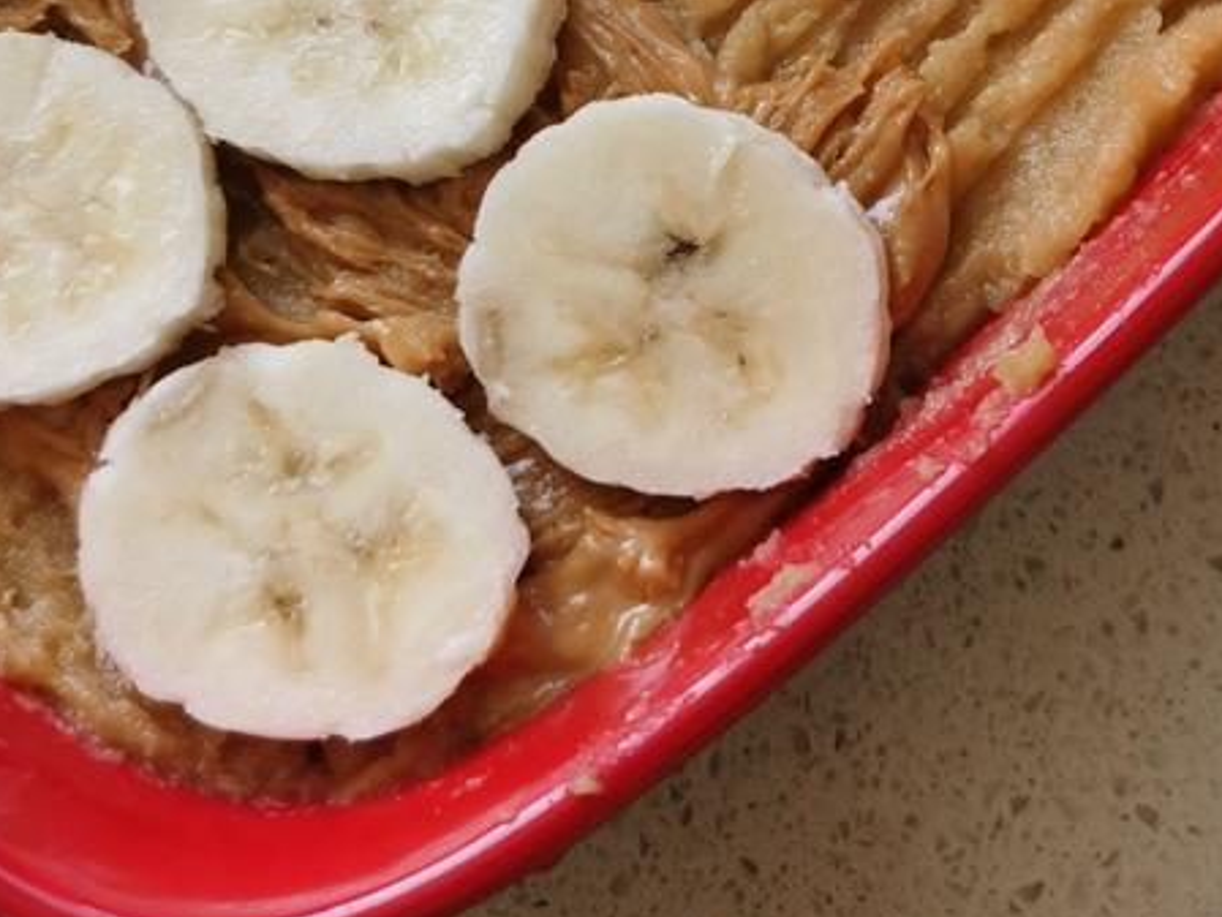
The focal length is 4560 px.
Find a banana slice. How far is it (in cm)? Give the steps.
Position in the image: (673, 297)
Edges: (477, 216), (874, 385)
Size in pixels = √((874 − 477)² + (385 − 216)²) = 431 px
Actual size ≈ 3.3 cm
Distance from the camera = focal length × actual size ÷ size in pixels = 4560 × 3.3 ÷ 431 = 34.9 cm
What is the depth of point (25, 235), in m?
0.346
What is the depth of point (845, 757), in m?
0.354
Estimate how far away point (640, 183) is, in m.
0.344
